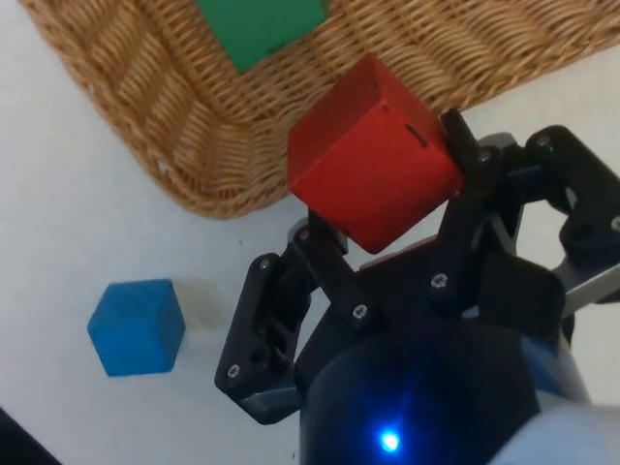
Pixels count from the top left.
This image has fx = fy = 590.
Range to the point at column 115, row 115 (cm)? Answer: 30.4 cm.
Range to the point at column 128, row 342 (cm)? Answer: 41.8 cm.
Range to the point at column 218, row 84 (cm)? Answer: 34.4 cm.
Range to the point at column 153, row 311 (cm)? Answer: 41.9 cm.
Range to the point at column 32, row 138 (cm)? Answer: 38.6 cm.
Range to the point at column 2, row 152 (cm)? Answer: 39.3 cm.
Compute the depth of the point at column 31, row 110 in camera coordinates. Give it in cm. Answer: 37.5 cm.
